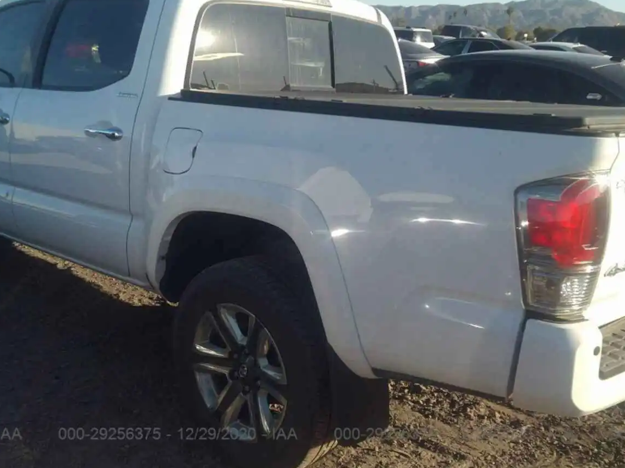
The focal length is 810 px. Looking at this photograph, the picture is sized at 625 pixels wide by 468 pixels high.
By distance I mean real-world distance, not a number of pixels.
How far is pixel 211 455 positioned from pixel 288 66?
6.53 feet

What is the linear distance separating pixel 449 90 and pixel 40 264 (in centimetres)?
438

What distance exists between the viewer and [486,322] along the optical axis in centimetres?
247

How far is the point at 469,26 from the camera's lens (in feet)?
103

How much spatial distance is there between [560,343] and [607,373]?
254mm

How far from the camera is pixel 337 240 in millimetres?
2767

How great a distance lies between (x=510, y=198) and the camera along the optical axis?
2.36m

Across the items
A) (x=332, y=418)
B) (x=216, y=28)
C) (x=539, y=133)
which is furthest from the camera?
(x=216, y=28)

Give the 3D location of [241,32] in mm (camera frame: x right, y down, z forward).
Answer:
(-342, -973, 3901)

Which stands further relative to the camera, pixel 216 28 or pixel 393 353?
pixel 216 28

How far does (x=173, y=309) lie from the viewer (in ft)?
17.2

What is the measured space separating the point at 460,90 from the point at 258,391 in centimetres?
556

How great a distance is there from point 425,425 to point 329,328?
1.17m

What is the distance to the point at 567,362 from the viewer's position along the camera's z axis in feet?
7.67

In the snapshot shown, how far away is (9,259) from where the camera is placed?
20.5ft

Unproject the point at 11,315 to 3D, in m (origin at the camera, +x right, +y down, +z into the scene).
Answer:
(-1.87, 0.51, 5.02)

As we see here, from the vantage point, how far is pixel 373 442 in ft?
11.8

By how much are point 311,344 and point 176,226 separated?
88cm

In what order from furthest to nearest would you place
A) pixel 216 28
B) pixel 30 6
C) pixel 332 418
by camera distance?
pixel 30 6 > pixel 216 28 > pixel 332 418

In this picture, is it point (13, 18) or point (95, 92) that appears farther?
point (13, 18)

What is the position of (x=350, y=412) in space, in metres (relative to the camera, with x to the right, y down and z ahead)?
(0.14, 0.66, 2.98)

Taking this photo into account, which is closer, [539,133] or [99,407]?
[539,133]

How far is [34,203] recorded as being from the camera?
4212mm
